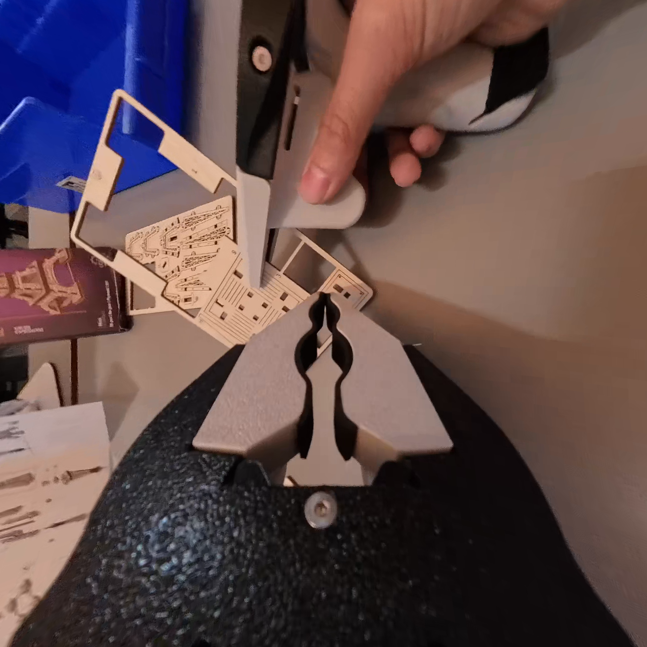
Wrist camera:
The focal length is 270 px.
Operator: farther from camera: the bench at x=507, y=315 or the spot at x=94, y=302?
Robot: spot at x=94, y=302
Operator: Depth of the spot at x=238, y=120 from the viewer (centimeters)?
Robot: 10.2
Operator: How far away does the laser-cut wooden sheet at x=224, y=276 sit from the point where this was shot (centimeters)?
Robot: 16.4
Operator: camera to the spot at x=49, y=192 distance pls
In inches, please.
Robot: 12.3
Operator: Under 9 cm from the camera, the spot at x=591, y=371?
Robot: no
